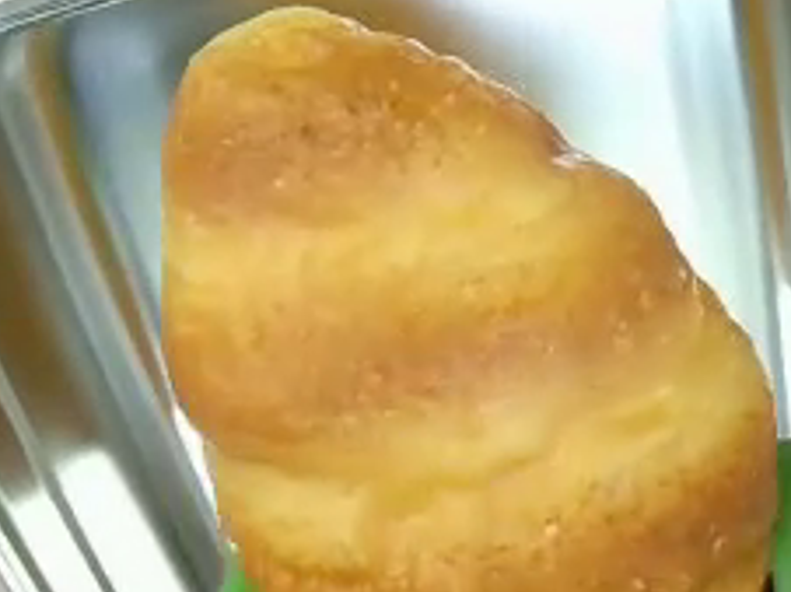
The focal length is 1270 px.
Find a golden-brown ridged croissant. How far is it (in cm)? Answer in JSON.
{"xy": [456, 443], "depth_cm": 10.4}
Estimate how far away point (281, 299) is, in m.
0.104
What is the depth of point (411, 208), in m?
0.103
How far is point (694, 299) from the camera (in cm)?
11.4
